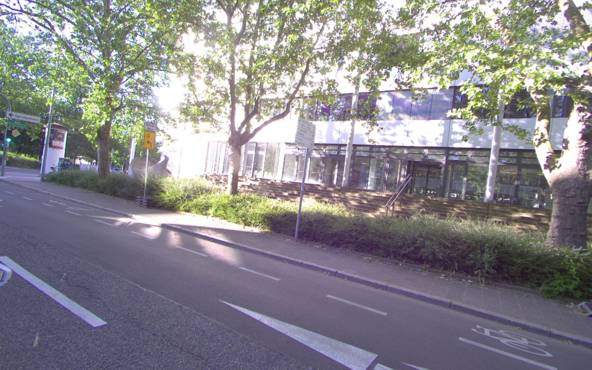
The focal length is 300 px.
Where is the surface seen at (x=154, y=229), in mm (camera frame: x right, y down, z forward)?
(-4219, 1038, 9004)

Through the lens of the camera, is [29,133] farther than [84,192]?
Yes

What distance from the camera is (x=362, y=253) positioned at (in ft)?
27.5

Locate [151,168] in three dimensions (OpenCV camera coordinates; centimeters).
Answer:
(-760, -126, 1591)

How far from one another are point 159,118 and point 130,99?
2.31m

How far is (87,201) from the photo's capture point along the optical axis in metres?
13.1

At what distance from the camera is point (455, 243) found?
24.6ft

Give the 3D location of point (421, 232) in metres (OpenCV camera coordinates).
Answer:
(3.19, 0.95, 7.81)

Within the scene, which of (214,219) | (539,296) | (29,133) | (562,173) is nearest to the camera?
(539,296)

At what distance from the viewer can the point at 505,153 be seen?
2127cm

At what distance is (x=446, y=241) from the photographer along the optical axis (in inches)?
298

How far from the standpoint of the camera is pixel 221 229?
1001 cm

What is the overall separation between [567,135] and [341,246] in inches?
231

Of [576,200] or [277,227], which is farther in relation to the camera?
[277,227]

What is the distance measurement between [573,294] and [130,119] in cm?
2100

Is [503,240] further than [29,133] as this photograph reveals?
No

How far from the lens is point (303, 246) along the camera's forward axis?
28.6ft

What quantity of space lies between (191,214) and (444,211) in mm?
11210

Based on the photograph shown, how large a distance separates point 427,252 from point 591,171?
3.79 metres

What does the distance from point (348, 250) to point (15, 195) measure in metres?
14.0

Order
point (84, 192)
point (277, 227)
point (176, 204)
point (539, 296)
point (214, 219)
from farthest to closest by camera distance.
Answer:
point (84, 192) > point (176, 204) > point (214, 219) > point (277, 227) > point (539, 296)

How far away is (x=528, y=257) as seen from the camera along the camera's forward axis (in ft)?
21.4

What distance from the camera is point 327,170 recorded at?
108 ft
